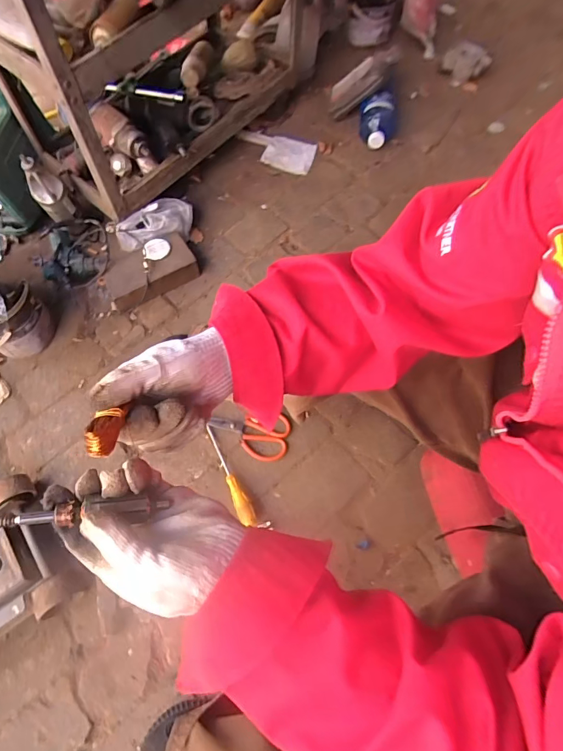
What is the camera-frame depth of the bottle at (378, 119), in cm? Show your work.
Edge pixels: (378, 91), (378, 150)
Actual size across the line of sight ≈ 17.8 cm
Apparent size = 150 − 91 = 59 px
Focal length ≈ 420 px
Distance = focal length × actual size ÷ apparent size = 420 × 17.8 ÷ 59 = 126.7 cm
